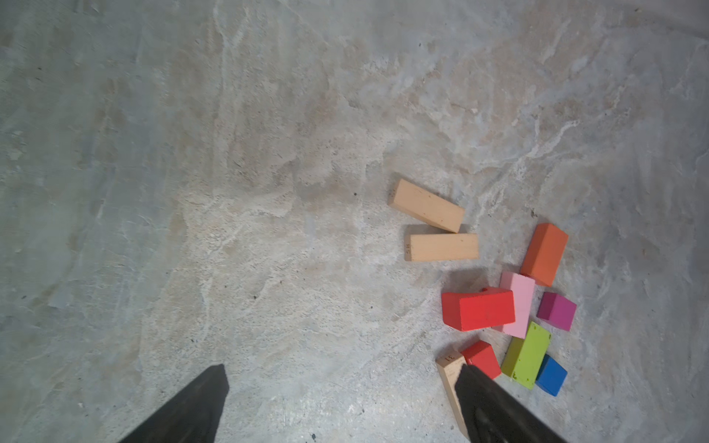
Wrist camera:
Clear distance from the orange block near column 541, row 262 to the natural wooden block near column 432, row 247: 63 mm
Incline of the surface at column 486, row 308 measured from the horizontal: 2 deg
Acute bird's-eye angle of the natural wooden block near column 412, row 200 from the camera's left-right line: 20 deg
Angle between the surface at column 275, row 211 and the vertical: 90 deg
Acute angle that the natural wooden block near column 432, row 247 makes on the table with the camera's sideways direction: 1 deg
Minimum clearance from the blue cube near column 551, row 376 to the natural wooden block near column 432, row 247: 127 mm
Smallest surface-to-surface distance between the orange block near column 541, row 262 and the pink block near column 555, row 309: 13 mm
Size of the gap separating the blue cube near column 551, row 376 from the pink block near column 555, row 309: 29 mm
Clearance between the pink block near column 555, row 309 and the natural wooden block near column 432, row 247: 99 mm
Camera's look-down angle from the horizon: 75 deg
